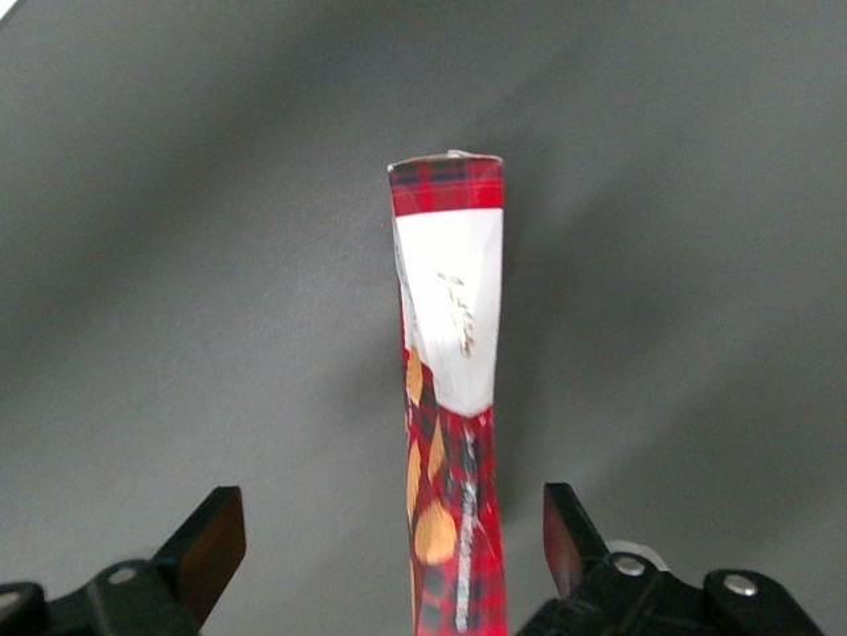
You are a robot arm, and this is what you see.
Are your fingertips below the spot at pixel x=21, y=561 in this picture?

no

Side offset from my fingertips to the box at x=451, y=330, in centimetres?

right by 2.1 cm

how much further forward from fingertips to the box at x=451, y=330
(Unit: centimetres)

approx. 3.0 cm

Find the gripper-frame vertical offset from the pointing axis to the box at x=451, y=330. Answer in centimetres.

up by 4.6 cm

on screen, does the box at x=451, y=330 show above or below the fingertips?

above

